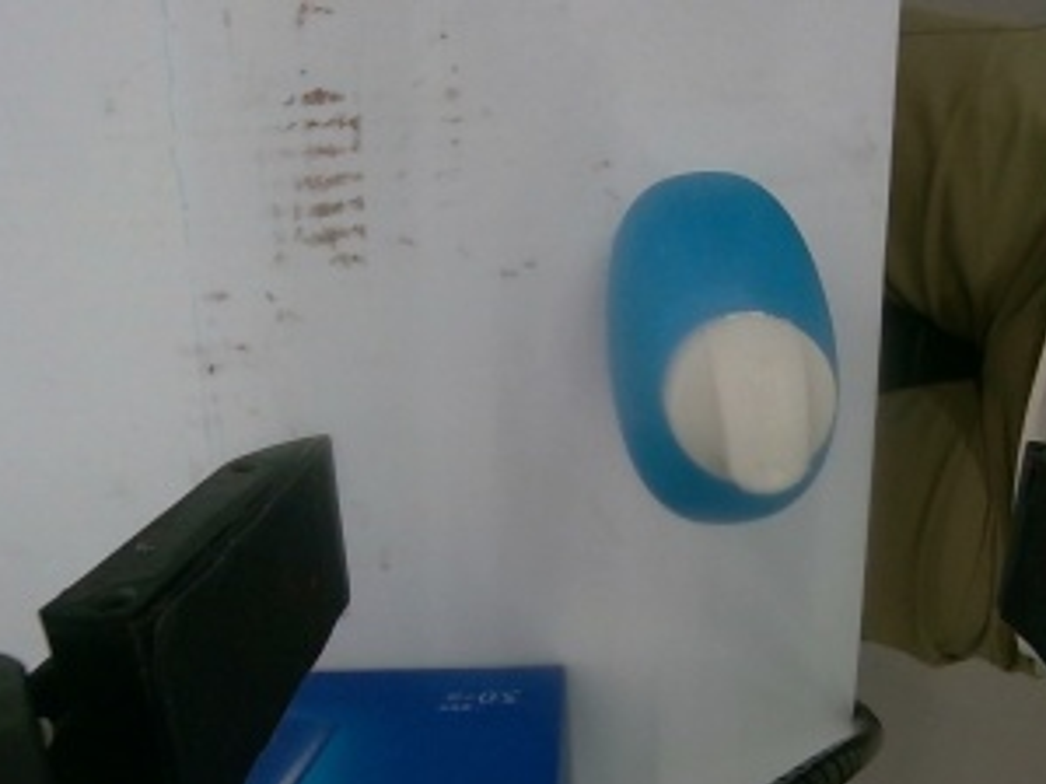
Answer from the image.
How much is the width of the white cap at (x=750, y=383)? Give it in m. 0.032 m
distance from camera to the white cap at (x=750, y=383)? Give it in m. 0.142 m
